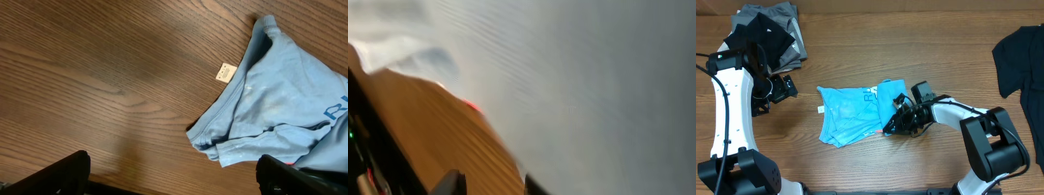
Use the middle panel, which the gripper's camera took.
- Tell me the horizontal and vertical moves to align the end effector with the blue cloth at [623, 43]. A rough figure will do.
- right 31 millimeters / up 46 millimeters
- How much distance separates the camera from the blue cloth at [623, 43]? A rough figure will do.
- approx. 74 millimeters
